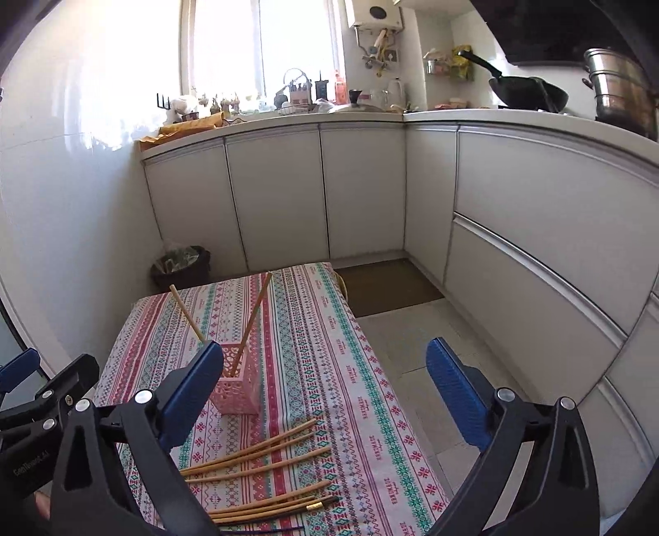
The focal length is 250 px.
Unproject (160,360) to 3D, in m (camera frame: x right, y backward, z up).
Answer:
(-0.356, -0.439, -0.189)

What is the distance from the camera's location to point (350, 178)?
1086 millimetres

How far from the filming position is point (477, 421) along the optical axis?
6.2cm

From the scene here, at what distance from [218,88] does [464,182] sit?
1586mm

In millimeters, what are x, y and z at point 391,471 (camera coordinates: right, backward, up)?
(87, -250, -260)

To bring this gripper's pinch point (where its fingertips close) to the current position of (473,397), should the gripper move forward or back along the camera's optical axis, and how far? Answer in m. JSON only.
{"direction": "back", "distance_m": 0.062}

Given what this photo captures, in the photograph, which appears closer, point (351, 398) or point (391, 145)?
point (351, 398)

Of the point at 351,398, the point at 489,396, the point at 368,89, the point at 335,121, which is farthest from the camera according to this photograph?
the point at 368,89

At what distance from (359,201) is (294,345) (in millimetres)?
848

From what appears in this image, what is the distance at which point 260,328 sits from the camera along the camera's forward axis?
0.529 metres

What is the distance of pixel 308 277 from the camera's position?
0.686 meters

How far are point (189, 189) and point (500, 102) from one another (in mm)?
1612

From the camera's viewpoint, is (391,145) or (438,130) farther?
(391,145)

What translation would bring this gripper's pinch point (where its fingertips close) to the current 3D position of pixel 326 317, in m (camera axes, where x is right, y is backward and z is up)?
(0.003, -0.419, -0.061)

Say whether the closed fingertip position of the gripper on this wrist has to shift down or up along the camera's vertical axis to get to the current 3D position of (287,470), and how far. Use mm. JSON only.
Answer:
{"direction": "down", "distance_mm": 232}

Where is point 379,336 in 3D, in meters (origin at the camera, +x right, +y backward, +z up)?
(0.203, -0.906, -0.237)

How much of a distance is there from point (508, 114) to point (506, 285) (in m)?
0.492

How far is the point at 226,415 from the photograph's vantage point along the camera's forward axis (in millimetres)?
346

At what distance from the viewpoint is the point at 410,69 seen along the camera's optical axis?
1152mm

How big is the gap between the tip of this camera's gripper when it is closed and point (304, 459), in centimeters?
26.8

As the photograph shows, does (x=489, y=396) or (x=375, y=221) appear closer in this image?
(x=489, y=396)

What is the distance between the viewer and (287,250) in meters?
1.205

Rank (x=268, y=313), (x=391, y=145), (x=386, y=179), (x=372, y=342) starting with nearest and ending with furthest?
(x=268, y=313) < (x=372, y=342) < (x=391, y=145) < (x=386, y=179)

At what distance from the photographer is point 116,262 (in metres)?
0.658

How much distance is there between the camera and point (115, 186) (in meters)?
0.652

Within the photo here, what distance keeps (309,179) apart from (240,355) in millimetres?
882

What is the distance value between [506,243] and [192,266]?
1085 mm
